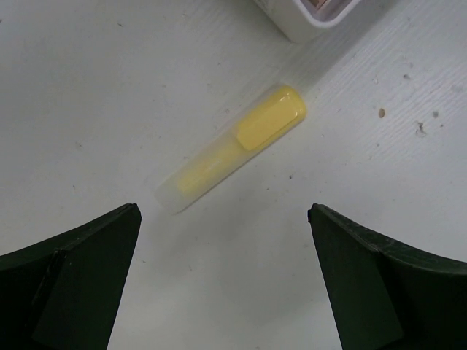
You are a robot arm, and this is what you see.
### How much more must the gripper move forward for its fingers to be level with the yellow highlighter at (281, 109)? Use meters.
0.058

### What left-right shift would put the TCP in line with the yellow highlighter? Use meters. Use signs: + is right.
0.033

